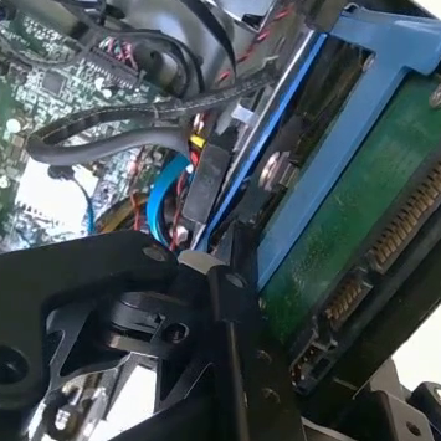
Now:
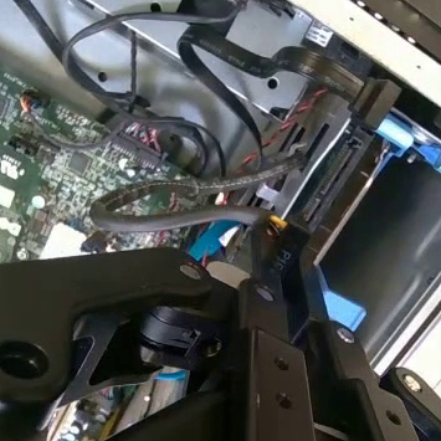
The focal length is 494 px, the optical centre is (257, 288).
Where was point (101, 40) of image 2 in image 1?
out of view
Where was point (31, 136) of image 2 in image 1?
[0, 52]
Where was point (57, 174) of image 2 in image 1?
[31, 95]
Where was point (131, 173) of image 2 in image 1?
[107, 94]
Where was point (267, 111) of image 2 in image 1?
[239, 18]
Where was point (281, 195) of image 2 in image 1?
[255, 116]
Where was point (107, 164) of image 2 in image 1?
[83, 84]
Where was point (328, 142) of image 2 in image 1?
[296, 52]
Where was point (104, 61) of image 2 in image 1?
out of view
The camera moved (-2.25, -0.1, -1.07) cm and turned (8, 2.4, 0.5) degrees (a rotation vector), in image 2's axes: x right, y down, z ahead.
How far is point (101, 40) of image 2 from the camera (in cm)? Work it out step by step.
Same point in image 1: out of view, so can't triangulate
Depth by eye: about 30.0 cm
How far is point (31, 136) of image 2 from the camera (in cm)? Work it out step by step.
Same point in image 1: (0, 52)
Lens distortion: small
Corrected for the turn = (0, 52) rotated by (-8, -2.4, -0.5) degrees = (-14, 130)
Parallax in x = -14 - 31 = -45 px
Pixels from centre = -14 - 257 = -271 px
Depth = (focal length * move right - pixels from centre * move ahead) / parallax = (494 * (-2.25) - (-271) * (-1.07)) / (-45) = (-1111.5 - 289.97) / (-45) = -1401.47 / (-45) = 31.1 cm
